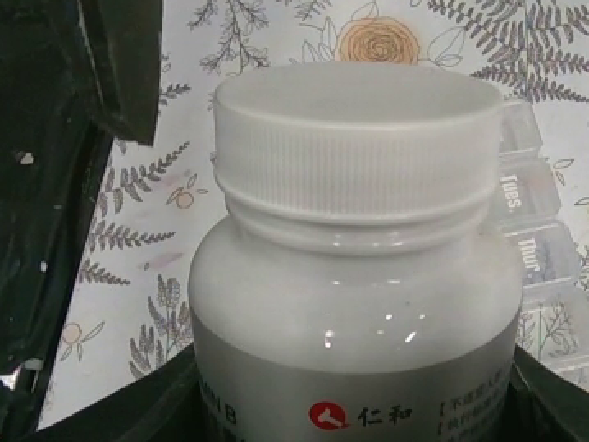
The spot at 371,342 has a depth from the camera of 3.0 inches.
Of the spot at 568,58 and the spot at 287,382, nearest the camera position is the spot at 287,382.
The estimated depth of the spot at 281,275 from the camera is 3.2 inches.
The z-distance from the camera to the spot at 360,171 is 2.9 inches.
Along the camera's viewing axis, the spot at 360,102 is 3.1 inches out.
